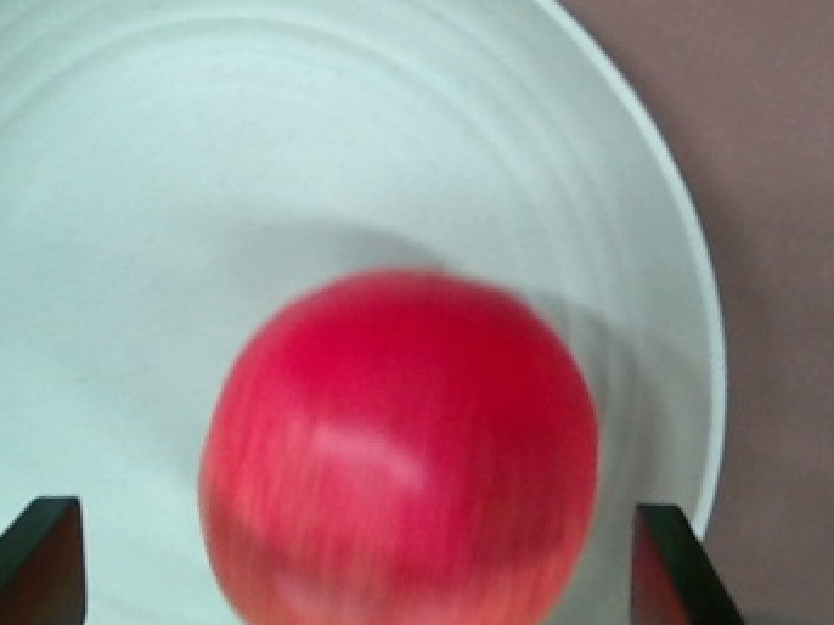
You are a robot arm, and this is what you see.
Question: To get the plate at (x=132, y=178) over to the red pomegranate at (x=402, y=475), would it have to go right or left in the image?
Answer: right

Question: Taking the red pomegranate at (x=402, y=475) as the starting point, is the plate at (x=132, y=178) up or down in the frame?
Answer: up

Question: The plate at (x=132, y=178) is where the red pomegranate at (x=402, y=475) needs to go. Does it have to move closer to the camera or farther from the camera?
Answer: farther

